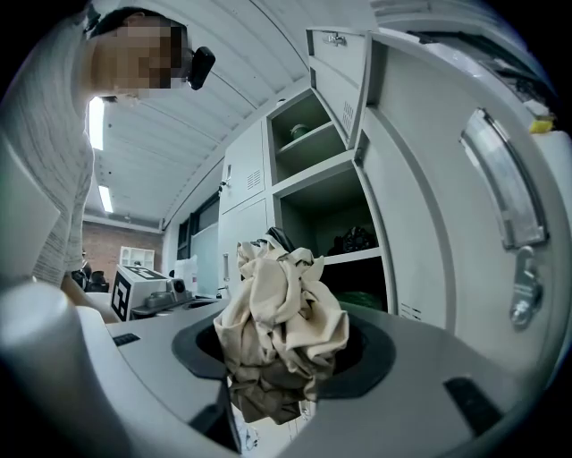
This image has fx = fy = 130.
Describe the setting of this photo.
It is an indoor room with metal lockers and a white ceiling.
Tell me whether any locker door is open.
Yes, at least one locker door is open.
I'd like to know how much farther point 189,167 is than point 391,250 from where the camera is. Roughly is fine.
The camera's distance to point 189,167 is greater than its distance to point 391,250 by 64 inches.
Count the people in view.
One person
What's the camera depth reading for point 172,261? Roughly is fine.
The camera is separated from point 172,261 by 121 inches.
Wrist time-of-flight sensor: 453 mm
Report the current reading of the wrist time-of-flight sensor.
The wrist time-of-flight sensor reads 453 mm.
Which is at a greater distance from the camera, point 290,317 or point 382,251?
Between point 382,251 and point 290,317, the one that lies farther from the camera is point 382,251.
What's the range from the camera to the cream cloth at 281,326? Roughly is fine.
Looking through the camera, the cream cloth at 281,326 is about 3 inches away.
